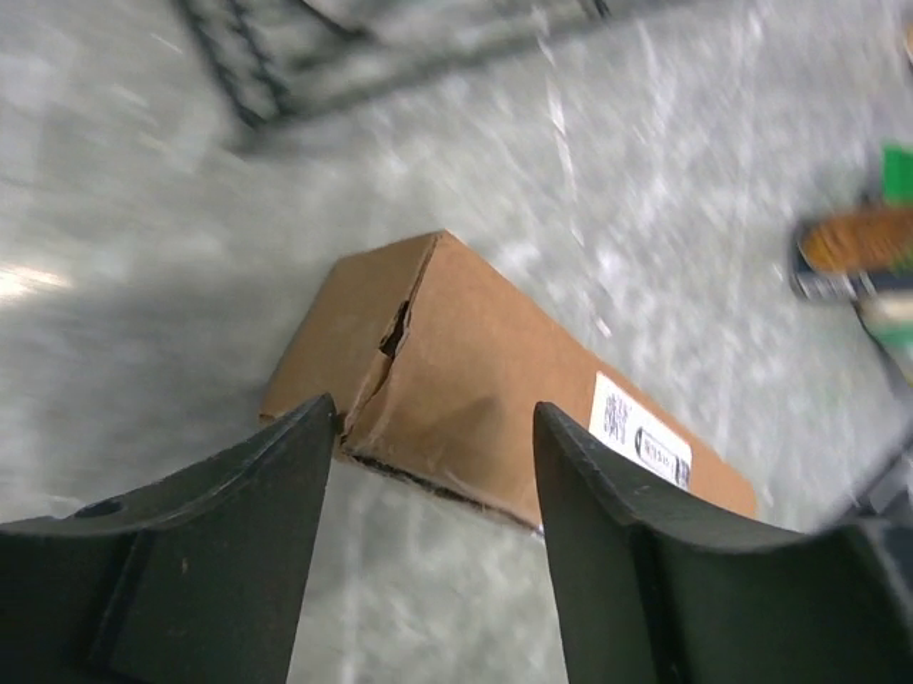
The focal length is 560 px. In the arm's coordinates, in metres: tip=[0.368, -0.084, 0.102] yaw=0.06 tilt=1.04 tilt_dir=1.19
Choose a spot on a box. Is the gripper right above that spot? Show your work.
Box: pixel (435, 356)
Spot straight below the gripper: (416, 409)
Gap right in the image ≈ 0.007 m
Gap up in the image ≈ 0.015 m
Image right, in the arm's axes = (cos(yaw), sin(yaw)) = (cos(0.06), sin(0.06)) = (0.998, 0.060)
Image up, in the arm's axes = (-sin(yaw), cos(yaw)) = (-0.060, 0.998)
Move = gap right × image right + gap up × image up = 0.007 × (0.998, 0.060) + 0.015 × (-0.060, 0.998) = (0.006, 0.015) m
Target = tip + move = (0.368, -0.084) + (0.006, 0.015) = (0.374, -0.069) m
Length of the move = √(0.006² + 0.015²) = 0.016 m
Lined up (within 0.02 m)? 0.016 < 0.02, so yes
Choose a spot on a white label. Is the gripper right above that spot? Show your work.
White label: pixel (622, 423)
Spot straight below the gripper: (416, 409)
Gap right in the image ≈ 0.098 m
Gap up in the image ≈ -0.011 m
Image right, in the arm's axes = (cos(yaw), sin(yaw)) = (cos(0.06), sin(0.06)) = (0.998, 0.060)
Image up, in the arm's axes = (-sin(yaw), cos(yaw)) = (-0.060, 0.998)
Move = gap right × image right + gap up × image up = 0.098 × (0.998, 0.060) + (-0.011) × (-0.060, 0.998) = (0.098, -0.005) m
Target = tip + move = (0.368, -0.084) + (0.098, -0.005) = (0.466, -0.089) m
Length of the move = √(0.098² + (-0.005)²) = 0.098 m
Lined up (within 0.02 m)? 0.098 ≥ 0.02, so no
